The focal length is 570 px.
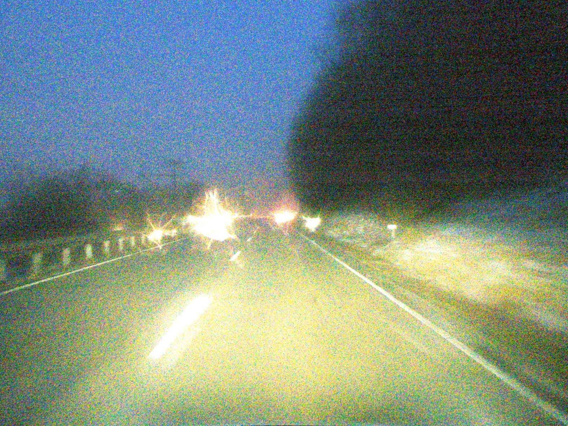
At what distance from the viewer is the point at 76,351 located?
20.8 feet

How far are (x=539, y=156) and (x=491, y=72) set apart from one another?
8.49ft

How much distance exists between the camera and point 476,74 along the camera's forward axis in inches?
667

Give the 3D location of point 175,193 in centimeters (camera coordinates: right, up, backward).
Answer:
(-915, 156, -4839)

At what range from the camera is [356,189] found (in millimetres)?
43672

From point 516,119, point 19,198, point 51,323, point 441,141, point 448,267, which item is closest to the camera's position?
point 51,323

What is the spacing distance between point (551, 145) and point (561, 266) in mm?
8834

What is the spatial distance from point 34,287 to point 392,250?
1056 centimetres

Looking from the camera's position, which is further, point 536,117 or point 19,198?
point 19,198

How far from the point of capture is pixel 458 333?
740 cm

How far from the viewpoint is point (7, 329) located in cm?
733

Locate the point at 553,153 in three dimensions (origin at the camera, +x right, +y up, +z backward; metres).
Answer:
(7.39, 1.56, -15.75)

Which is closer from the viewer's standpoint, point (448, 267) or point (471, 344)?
point (471, 344)

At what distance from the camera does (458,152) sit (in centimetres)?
2158

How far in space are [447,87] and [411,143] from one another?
871 cm

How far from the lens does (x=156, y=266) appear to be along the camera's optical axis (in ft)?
54.2

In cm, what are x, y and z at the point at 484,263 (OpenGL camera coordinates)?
(384, -92, -1099)

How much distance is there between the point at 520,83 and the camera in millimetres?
15002

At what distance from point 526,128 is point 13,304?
12.3 metres

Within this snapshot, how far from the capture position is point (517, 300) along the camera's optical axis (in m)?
8.43

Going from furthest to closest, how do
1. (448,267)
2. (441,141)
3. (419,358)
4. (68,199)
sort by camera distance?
(68,199) → (441,141) → (448,267) → (419,358)

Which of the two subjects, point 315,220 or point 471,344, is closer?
point 471,344

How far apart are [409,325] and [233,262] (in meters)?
9.74
